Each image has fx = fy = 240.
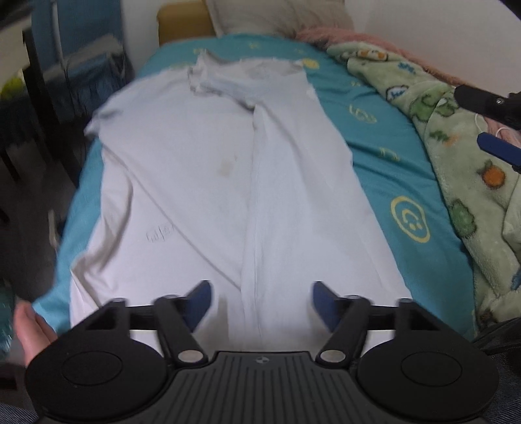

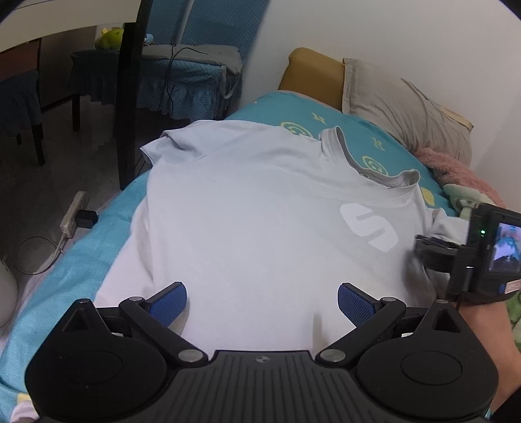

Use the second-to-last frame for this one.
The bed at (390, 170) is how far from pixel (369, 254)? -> About 0.199 meters
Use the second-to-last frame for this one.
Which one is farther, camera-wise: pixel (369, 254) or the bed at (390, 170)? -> The bed at (390, 170)
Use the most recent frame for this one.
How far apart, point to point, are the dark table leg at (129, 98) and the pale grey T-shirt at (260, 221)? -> About 0.581 meters
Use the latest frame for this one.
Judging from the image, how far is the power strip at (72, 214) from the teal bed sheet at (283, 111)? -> About 0.689 meters
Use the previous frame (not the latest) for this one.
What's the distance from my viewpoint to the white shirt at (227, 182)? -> About 0.294 meters
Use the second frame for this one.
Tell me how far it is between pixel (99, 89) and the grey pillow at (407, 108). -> About 1.272 meters
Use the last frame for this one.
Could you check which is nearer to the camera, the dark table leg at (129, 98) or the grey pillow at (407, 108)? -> The dark table leg
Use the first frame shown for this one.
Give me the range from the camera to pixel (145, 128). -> About 0.338 meters
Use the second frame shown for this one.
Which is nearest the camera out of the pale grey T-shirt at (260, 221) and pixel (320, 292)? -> Pixel (320, 292)
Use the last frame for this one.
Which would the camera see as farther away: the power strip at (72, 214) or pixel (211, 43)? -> Pixel (211, 43)
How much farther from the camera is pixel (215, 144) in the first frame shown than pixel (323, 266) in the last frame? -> 0.094 meters
